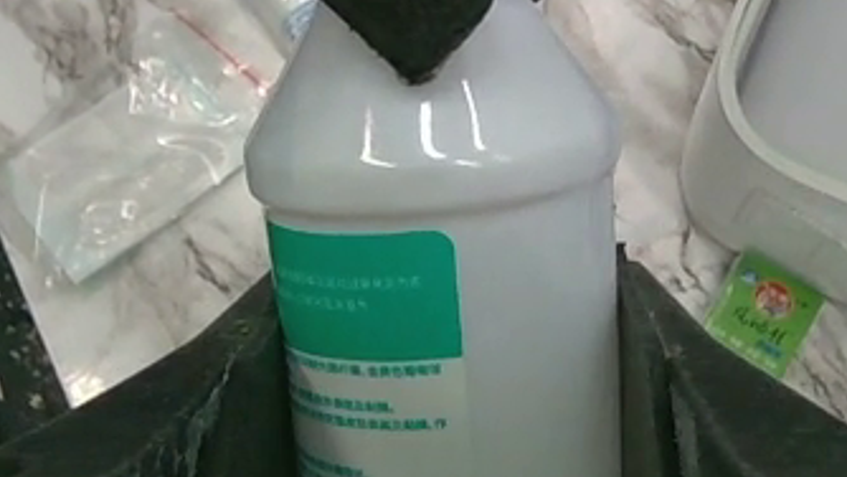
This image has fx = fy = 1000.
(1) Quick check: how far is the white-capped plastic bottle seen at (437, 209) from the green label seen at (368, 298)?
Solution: Roughly 1.3 centimetres
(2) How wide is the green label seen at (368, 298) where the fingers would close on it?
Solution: Roughly 1.5 centimetres
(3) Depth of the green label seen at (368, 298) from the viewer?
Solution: Roughly 10.9 centimetres
